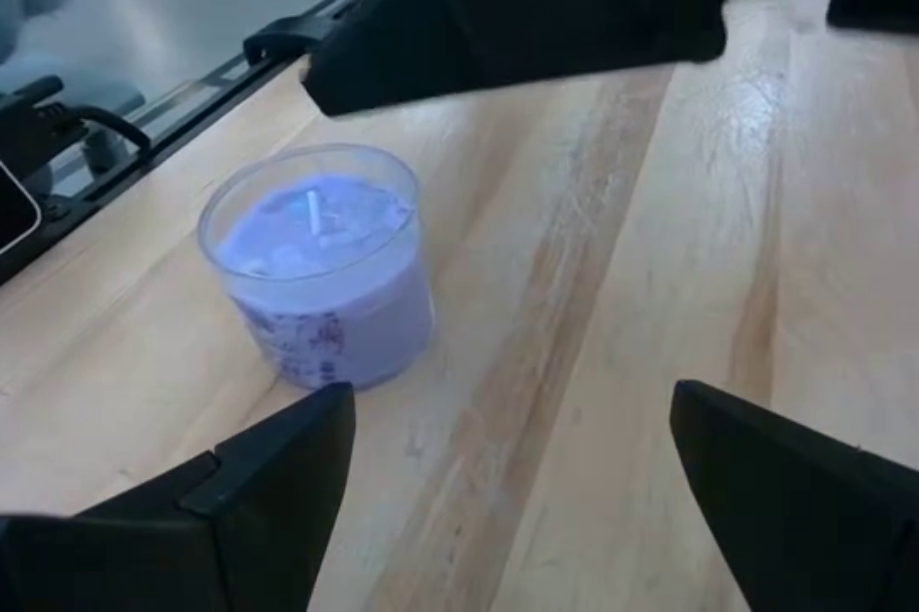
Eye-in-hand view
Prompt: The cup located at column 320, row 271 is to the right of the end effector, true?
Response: No

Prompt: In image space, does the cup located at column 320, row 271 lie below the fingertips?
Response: No.

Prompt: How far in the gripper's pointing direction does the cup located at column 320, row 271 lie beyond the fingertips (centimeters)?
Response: 2.0 cm along the approach axis.

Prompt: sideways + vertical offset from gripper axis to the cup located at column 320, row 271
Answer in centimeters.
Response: Move the gripper 4.1 cm left and 2.1 cm up.

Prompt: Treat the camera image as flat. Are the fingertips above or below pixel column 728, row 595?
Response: The fingertips appear above pixel column 728, row 595 in the camera image.

